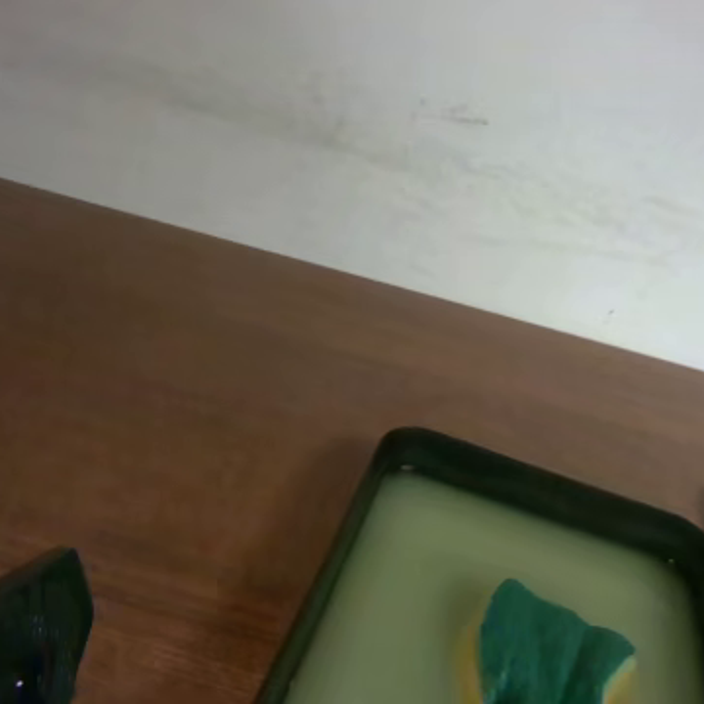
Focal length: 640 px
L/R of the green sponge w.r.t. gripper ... Right.
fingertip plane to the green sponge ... 0.106 m.
